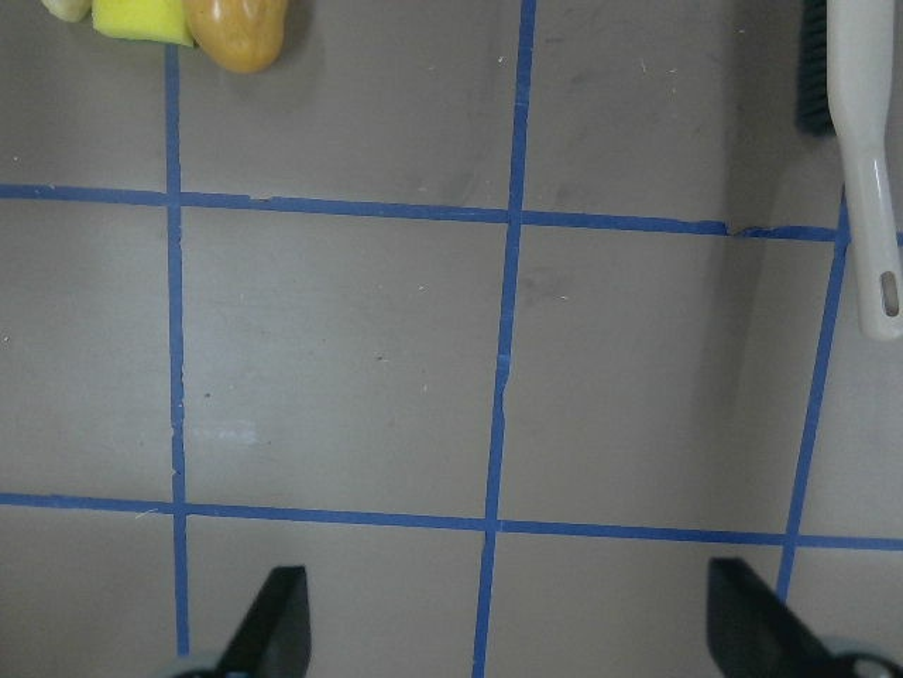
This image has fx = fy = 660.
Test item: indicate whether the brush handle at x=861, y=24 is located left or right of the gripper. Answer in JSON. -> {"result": "right"}
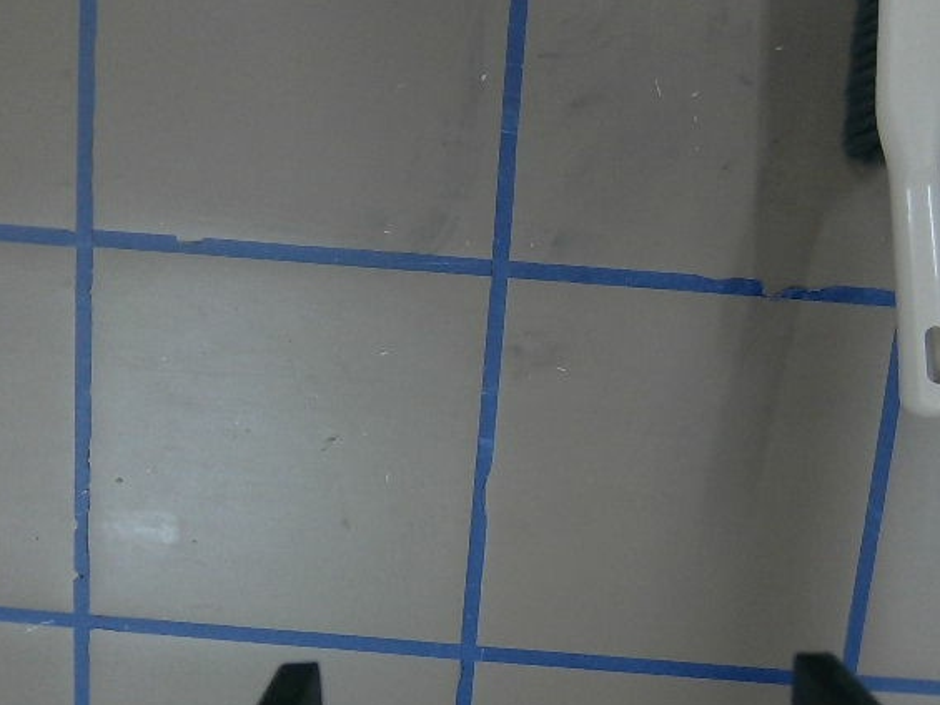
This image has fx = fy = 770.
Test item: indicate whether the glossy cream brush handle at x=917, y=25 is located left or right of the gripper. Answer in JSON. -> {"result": "right"}
